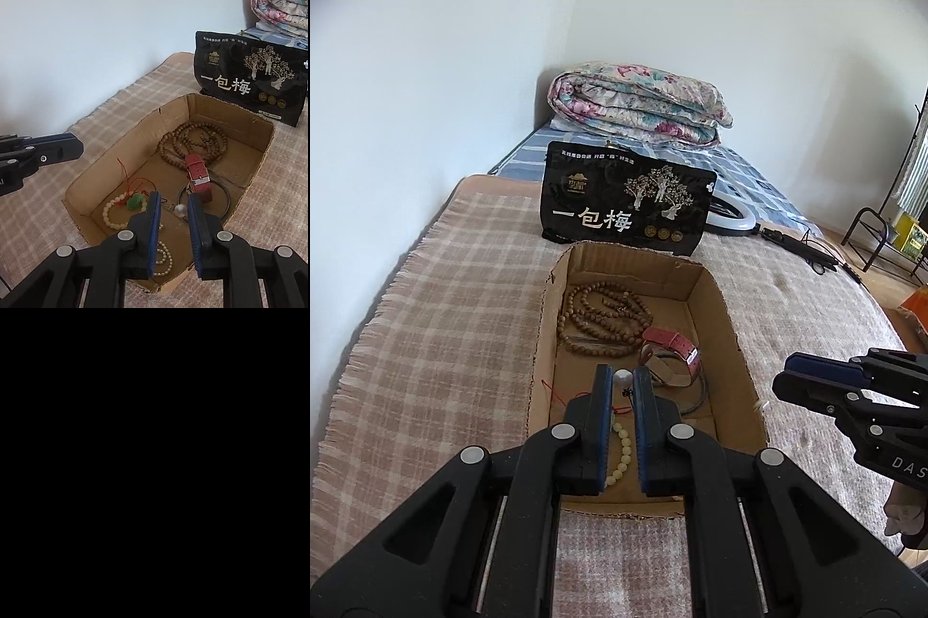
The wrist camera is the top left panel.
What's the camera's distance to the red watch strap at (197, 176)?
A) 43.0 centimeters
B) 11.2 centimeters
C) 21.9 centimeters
C) 21.9 centimeters
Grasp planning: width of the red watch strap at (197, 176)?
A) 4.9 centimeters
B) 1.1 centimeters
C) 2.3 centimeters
C) 2.3 centimeters
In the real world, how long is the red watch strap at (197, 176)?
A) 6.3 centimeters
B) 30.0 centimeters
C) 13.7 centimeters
A) 6.3 centimeters
